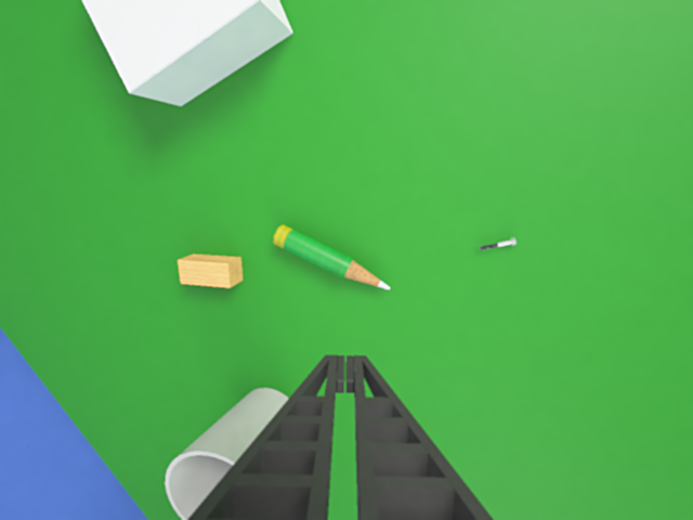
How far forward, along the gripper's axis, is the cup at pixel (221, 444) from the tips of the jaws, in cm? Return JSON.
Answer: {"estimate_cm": 10.3}
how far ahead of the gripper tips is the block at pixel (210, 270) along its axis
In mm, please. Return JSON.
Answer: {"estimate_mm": 157}
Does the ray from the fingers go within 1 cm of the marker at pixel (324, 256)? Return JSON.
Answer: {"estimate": false}
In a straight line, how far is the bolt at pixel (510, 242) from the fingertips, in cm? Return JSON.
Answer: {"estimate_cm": 16.5}
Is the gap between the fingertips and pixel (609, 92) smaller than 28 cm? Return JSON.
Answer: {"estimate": true}
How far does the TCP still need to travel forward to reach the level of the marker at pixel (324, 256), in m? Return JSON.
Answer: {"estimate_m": 0.140}
